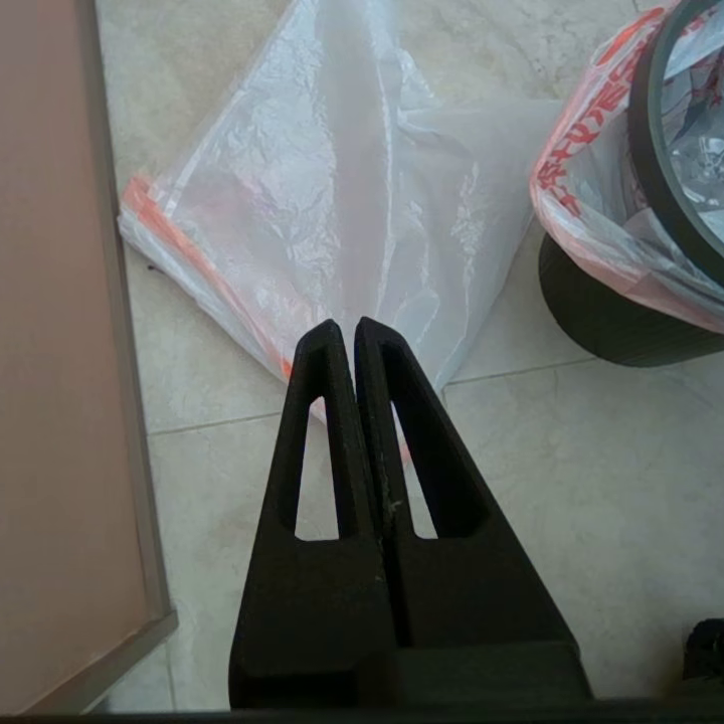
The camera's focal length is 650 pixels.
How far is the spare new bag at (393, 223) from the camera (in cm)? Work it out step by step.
Real size: about 33.8 cm
Edge pixels: (218, 119), (502, 288)
Apparent size = sqrt((502 - 218)^2 + (288 - 119)^2) = 330 px
Distance = focal length * real size / apparent size = 650 * 33.8 / 330 = 66.6 cm
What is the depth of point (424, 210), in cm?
66.0
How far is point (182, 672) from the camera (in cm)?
61.6
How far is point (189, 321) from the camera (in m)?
0.70
